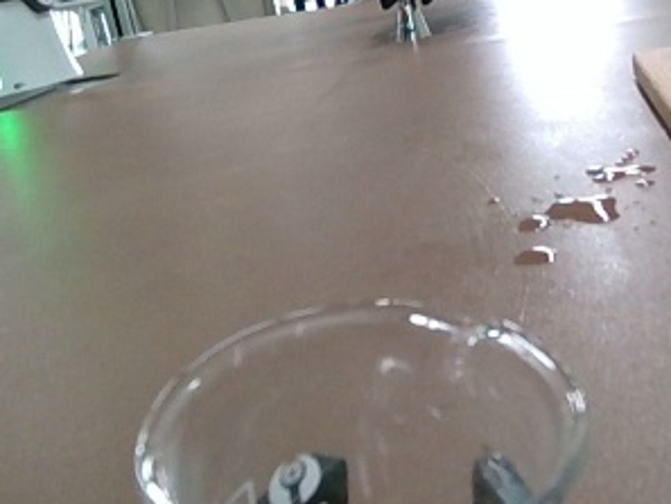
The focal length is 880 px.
**Estimate depth: the surface at x=663, y=145.**
16.8 inches.

**Depth of the surface at x=360, y=340 from the viewer?**
6.7 inches.

**How far off is the surface at x=1, y=489 from whoever took this picture?**
10.2 inches.

**Range to the surface at x=536, y=459?**
5.7 inches.

**I need to know if the surface at x=495, y=254 is closer than 8 inches to the camera. Reply YES or NO.**
NO.

**Is the surface at x=292, y=44 nearer the camera than the surface at x=220, y=398, or is it the reverse?**
The surface at x=220, y=398.

